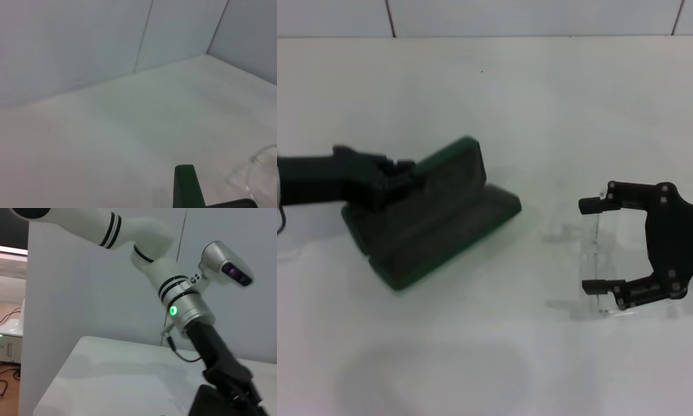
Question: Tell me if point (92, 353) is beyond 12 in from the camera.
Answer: yes

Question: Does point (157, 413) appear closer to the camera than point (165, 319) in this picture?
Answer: yes

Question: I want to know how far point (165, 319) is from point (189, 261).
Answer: 6.4 in

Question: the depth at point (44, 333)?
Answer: 31.5 in

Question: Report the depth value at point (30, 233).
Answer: 28.8 in

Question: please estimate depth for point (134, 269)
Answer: 29.5 in

